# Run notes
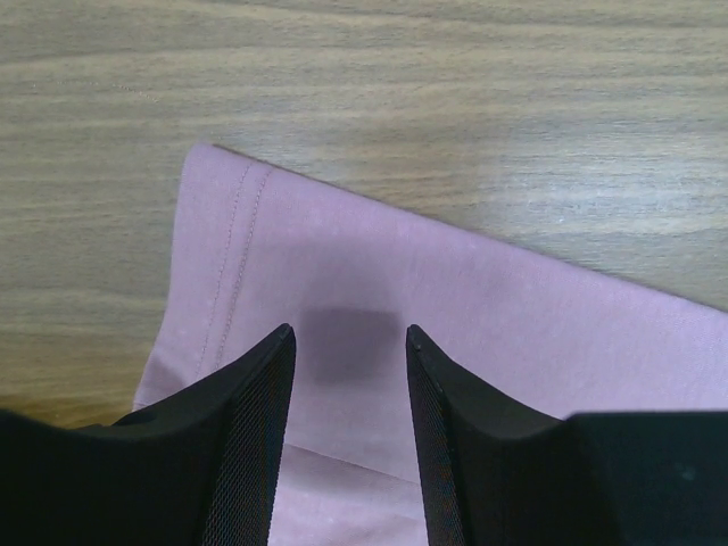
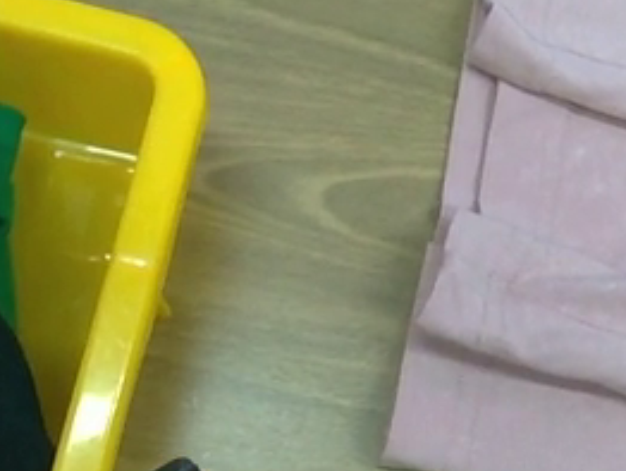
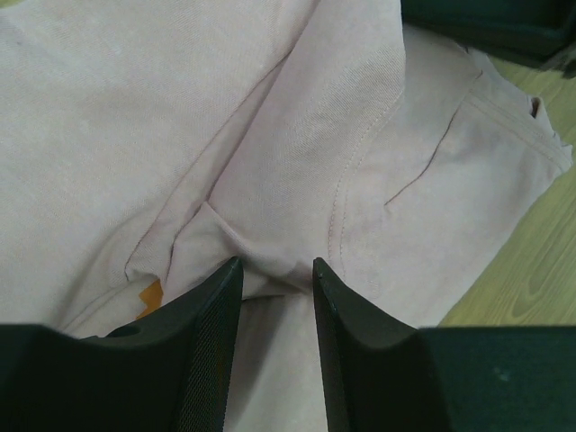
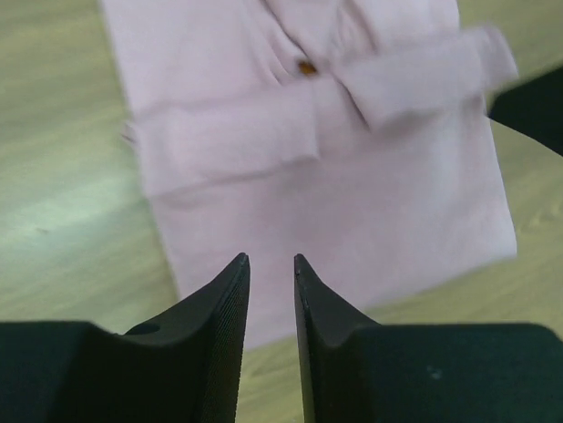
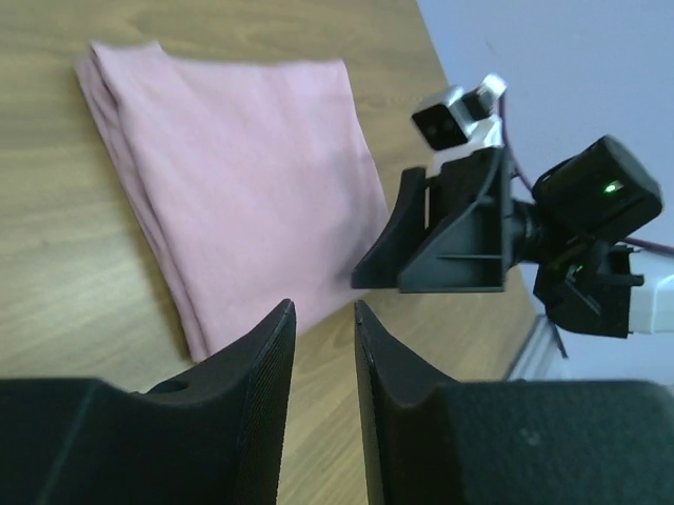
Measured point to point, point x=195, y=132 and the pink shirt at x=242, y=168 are 0.044 m apart.
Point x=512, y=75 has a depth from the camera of 0.671 m.
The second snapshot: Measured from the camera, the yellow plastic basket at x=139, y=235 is 0.232 m away.
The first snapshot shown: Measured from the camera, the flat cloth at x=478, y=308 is 0.163 m away.
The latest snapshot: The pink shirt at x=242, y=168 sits 0.320 m from the camera.
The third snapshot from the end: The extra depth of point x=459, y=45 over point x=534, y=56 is 0.047 m.
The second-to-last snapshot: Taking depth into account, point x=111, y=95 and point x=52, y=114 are 0.034 m apart.
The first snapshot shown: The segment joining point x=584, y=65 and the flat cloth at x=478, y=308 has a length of 0.089 m.
